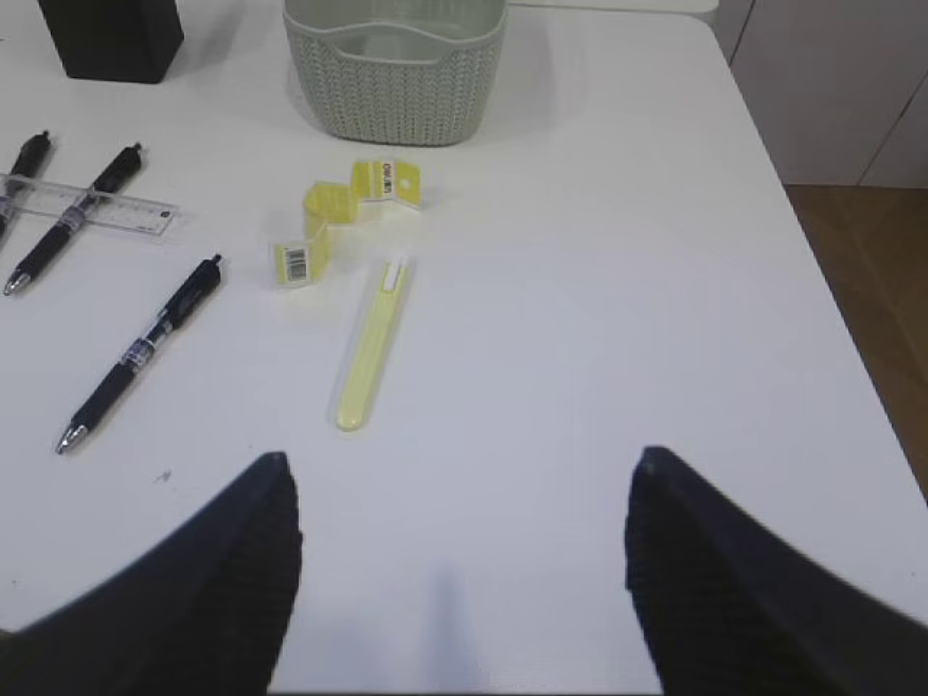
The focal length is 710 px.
In the left-right direction, the yellow knife near column 373, row 347 is displaced from the claw by 0.04 metres left.
The forward offset of the yellow knife near column 373, row 347 from the gripper's fingertips along the approach axis is 0.27 metres.
